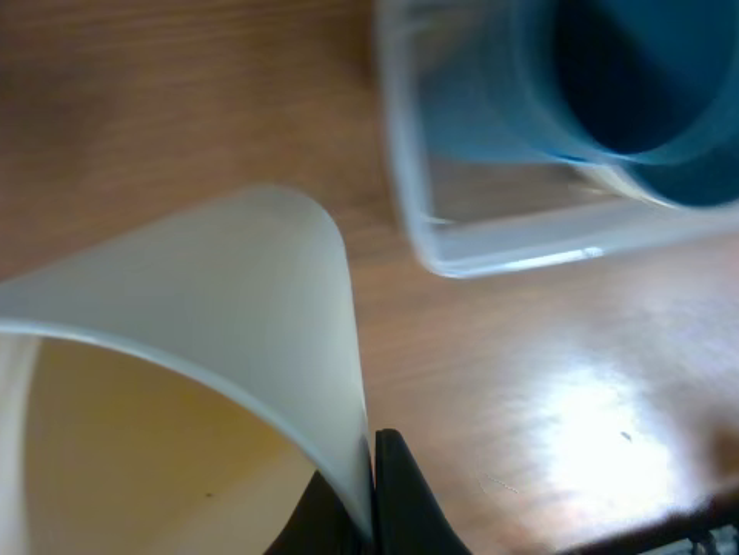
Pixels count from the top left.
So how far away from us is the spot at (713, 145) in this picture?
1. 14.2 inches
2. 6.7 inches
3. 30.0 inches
1
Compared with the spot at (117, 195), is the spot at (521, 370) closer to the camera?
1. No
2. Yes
1
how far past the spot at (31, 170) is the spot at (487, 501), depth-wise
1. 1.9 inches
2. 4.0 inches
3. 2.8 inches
2
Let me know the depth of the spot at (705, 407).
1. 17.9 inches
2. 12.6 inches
1
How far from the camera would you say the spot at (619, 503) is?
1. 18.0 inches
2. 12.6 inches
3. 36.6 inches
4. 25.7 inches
1
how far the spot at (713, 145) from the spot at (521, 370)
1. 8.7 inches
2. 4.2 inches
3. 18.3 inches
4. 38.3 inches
1
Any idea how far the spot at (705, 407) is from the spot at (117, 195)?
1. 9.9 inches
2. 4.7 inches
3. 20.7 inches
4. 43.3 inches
3
